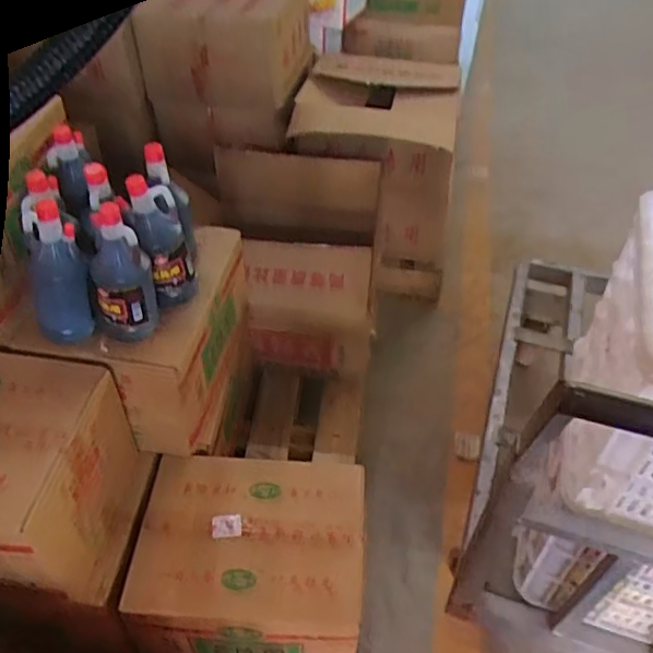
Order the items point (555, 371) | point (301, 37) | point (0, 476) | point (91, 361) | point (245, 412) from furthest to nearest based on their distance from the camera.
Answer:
point (301, 37), point (555, 371), point (245, 412), point (91, 361), point (0, 476)

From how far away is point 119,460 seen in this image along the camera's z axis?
100.8cm

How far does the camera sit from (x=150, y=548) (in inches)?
38.90

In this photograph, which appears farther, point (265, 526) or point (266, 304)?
point (266, 304)

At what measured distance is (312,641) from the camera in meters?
0.948

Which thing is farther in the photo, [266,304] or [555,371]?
[555,371]

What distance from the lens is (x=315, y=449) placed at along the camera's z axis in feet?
4.556

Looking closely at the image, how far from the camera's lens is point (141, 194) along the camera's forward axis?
0.991 metres

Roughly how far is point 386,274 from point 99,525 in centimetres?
111.0

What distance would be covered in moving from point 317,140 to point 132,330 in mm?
880

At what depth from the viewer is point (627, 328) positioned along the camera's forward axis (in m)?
0.790

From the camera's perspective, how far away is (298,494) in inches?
41.17

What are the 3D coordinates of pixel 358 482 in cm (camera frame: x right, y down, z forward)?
(5.4, 26.0, 106.6)

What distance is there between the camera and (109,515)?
0.975 meters

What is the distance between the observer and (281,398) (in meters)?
1.446

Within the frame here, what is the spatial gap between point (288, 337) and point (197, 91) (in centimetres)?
81.5

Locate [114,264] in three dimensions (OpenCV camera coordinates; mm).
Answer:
(-315, -92, 947)

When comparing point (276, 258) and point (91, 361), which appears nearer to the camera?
point (91, 361)

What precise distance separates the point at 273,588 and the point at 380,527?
441 mm

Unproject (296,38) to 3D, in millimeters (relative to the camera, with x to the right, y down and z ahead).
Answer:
(-88, -847, 1876)

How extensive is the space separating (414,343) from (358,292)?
422 millimetres

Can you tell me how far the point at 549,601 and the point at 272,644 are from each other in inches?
16.95

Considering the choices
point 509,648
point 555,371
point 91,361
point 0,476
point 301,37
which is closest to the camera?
point 0,476
